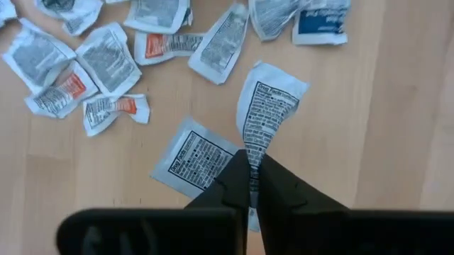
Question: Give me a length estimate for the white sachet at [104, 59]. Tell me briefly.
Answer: That's around 2.2 inches.

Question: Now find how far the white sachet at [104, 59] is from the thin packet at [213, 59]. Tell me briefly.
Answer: Best guess: 3.5 inches.

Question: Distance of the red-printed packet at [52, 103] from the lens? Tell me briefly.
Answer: 7.6 inches or so.

